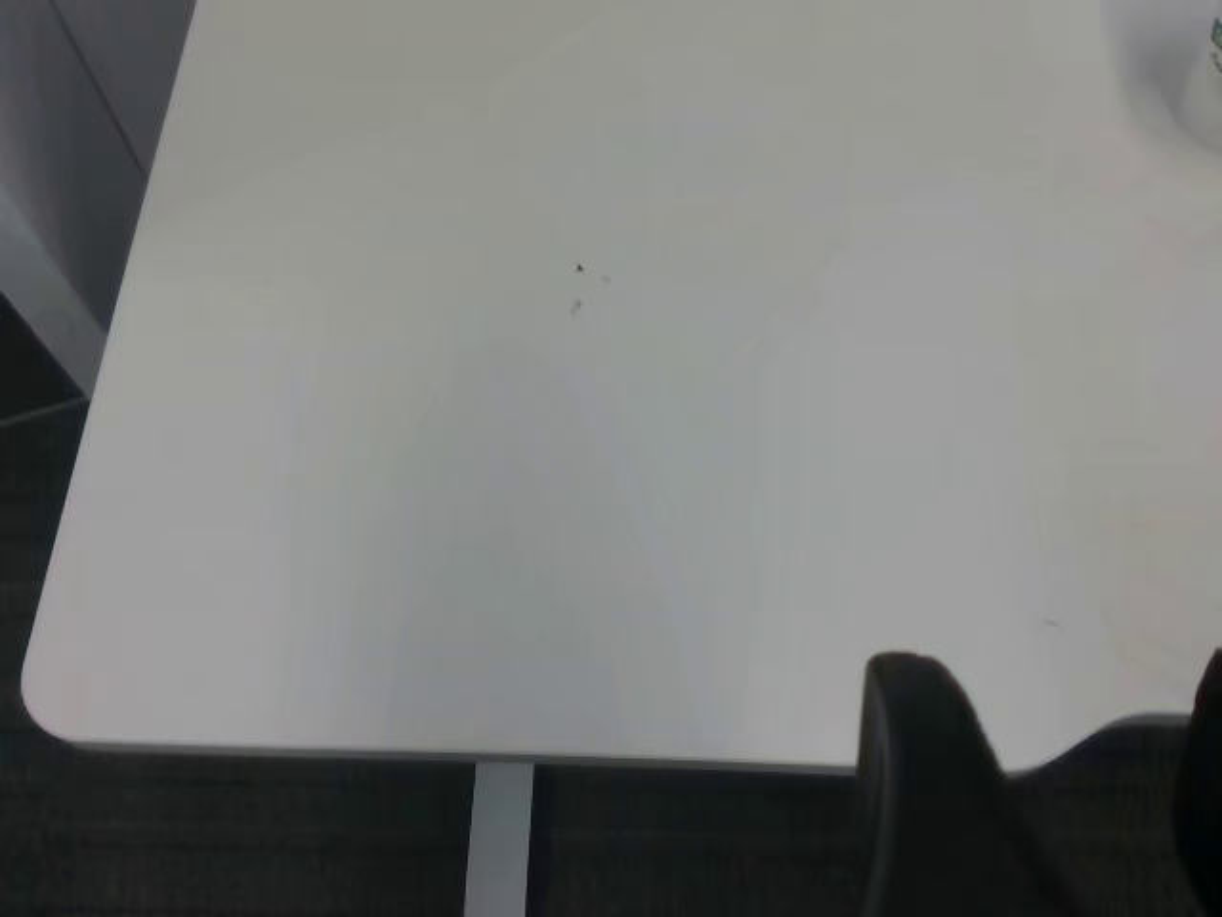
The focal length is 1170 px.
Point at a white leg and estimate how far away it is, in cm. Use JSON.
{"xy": [499, 854], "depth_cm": 120.3}
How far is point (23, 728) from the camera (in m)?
1.282
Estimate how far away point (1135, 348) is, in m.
0.548
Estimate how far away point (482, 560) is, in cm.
50.6
